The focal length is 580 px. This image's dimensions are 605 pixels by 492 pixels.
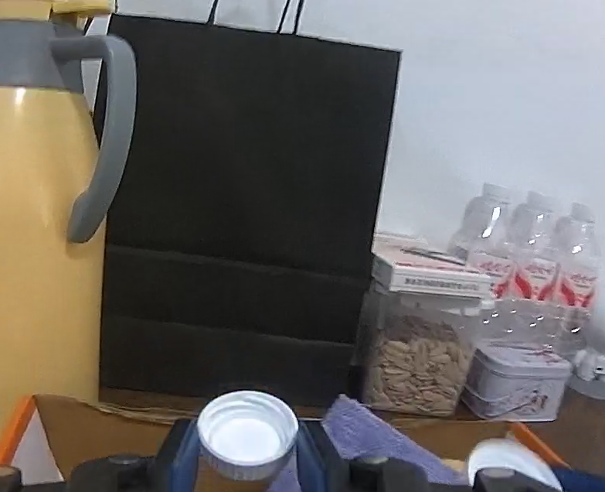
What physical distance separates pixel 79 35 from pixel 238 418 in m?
0.289

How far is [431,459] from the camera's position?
255 millimetres

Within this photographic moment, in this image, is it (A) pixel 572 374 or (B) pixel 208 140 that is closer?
(B) pixel 208 140

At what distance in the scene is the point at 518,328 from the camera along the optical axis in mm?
622

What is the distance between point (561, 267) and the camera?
0.629 m

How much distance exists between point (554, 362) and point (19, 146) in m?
0.533

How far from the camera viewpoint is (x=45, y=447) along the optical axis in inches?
12.05

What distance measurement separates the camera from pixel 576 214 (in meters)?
0.640

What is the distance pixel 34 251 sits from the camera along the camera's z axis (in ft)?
1.068

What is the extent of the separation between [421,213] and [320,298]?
19.1 centimetres

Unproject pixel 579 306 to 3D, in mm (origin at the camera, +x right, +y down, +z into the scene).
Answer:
(330, 66, 629)

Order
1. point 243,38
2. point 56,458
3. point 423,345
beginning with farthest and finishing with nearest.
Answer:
point 423,345 > point 243,38 > point 56,458

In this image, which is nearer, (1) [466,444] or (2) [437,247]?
(1) [466,444]

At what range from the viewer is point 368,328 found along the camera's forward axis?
542 millimetres

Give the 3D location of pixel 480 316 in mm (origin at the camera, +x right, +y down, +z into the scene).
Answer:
(167, 64, 519)

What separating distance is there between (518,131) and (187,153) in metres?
0.385

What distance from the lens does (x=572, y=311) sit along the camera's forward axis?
63.0 centimetres

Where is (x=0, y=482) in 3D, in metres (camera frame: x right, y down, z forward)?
(-0.050, 0.039, 0.081)

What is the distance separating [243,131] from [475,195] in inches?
11.70

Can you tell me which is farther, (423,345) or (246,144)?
(423,345)

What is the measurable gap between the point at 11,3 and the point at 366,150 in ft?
0.997

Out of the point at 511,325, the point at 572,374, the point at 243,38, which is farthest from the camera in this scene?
the point at 572,374

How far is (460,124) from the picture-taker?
2.036 ft
